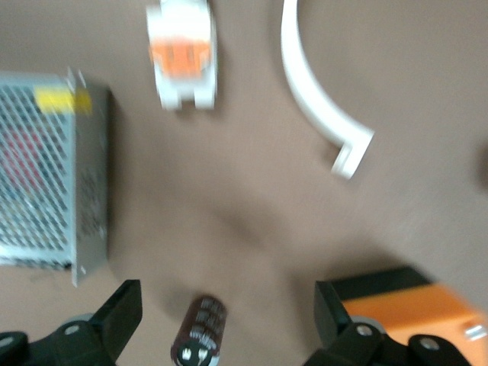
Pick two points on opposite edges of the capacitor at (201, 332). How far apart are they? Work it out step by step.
Physical size ≈ 2.8 cm
Edge pixels: (180, 328), (222, 336)
Apparent size = √((222 - 180)² + (336 - 328)²) = 43 px
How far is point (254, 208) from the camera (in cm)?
20.7
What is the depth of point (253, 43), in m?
0.190
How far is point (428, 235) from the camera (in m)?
0.204
